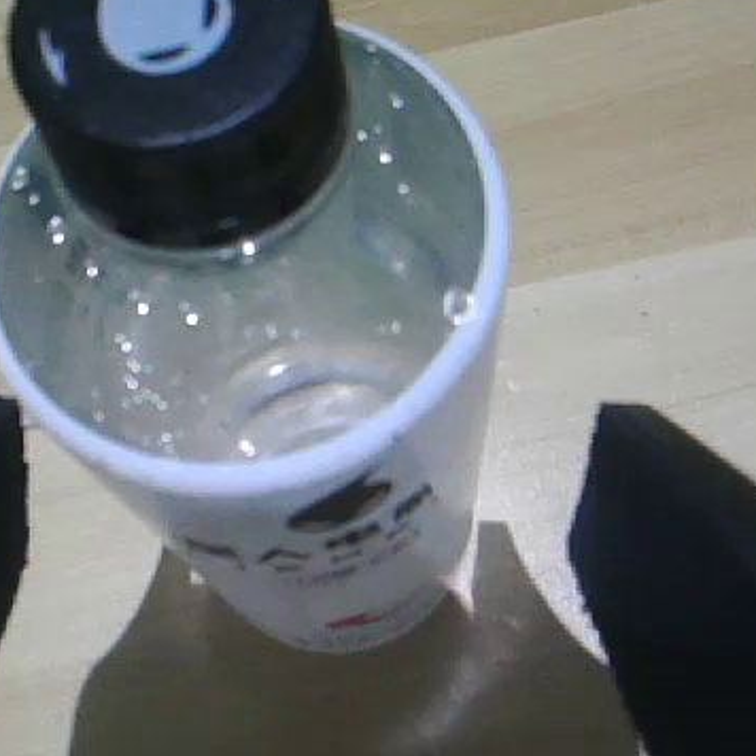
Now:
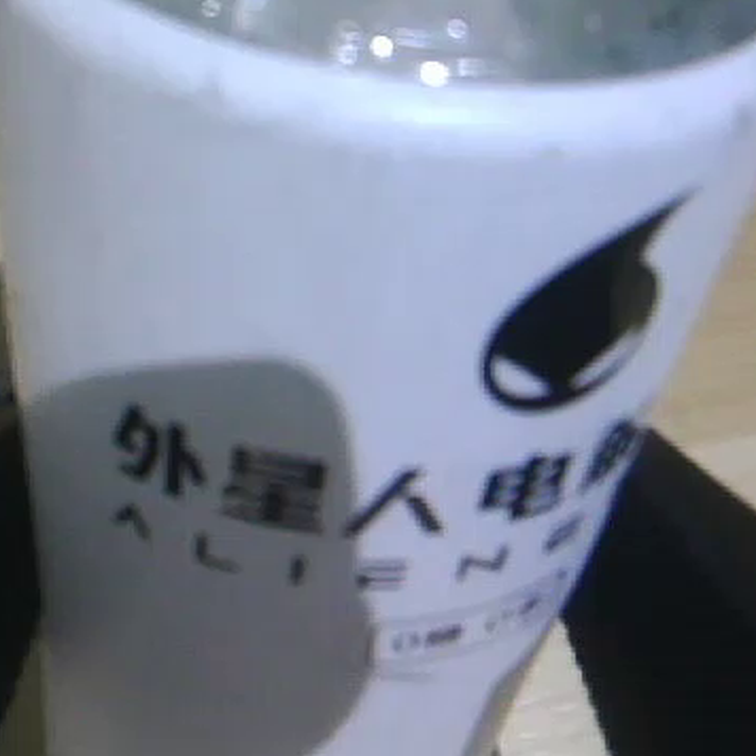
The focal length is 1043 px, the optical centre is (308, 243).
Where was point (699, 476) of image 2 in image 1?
on the gripper
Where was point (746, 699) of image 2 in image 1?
on the gripper
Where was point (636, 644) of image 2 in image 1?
on the gripper
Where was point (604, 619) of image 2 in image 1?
on the gripper
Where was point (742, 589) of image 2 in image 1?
on the gripper
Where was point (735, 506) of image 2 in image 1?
on the gripper
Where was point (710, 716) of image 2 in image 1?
on the gripper
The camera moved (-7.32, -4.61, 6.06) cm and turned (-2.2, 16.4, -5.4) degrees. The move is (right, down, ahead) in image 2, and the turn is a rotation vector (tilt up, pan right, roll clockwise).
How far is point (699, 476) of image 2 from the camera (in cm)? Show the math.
Match in image 1: it moves with the camera, so can't triangulate
Depth by eye ≈ 10.0 cm
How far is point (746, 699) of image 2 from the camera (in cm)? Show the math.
Match in image 1: it moves with the camera, so can't triangulate
Depth by eye ≈ 7.6 cm
